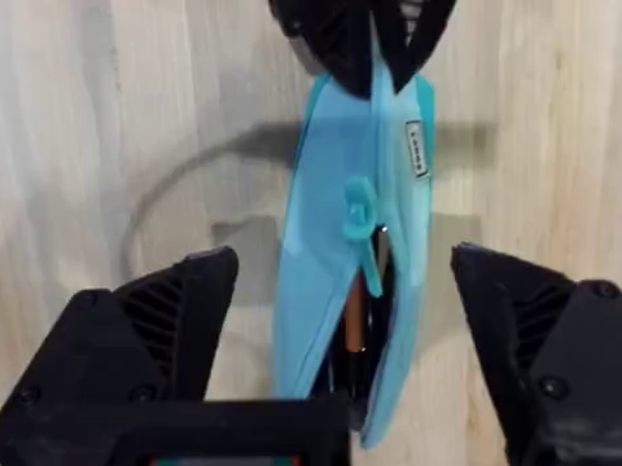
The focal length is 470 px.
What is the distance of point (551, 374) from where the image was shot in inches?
4.22

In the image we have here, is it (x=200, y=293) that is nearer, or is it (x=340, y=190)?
(x=200, y=293)

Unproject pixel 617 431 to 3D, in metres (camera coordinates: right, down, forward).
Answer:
(0.062, 0.041, 0.093)

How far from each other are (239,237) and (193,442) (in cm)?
23.7

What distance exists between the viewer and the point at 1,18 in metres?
0.300

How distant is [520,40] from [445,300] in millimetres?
182

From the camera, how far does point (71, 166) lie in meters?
0.320

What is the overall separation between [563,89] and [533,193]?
0.231 ft

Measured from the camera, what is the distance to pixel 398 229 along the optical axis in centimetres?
22.5

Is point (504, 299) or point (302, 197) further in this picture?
point (302, 197)

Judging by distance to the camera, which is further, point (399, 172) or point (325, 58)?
point (399, 172)

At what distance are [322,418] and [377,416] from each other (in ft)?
0.600

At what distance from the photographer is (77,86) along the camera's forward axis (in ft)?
1.010

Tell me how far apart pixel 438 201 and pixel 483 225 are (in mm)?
37

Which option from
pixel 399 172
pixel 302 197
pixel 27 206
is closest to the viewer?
pixel 399 172

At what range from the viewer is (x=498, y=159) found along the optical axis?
1.025 feet

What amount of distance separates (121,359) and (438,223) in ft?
0.809

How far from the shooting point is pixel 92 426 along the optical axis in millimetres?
101

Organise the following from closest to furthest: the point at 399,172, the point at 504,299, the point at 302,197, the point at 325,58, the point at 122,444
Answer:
the point at 122,444 < the point at 504,299 < the point at 325,58 < the point at 399,172 < the point at 302,197

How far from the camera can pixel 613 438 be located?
0.093m

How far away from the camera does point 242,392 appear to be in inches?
14.00

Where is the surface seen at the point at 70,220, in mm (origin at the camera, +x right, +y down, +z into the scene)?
(-160, -8, 328)

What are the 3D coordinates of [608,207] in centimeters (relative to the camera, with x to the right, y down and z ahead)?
(20.8, -1.8, 31.8)
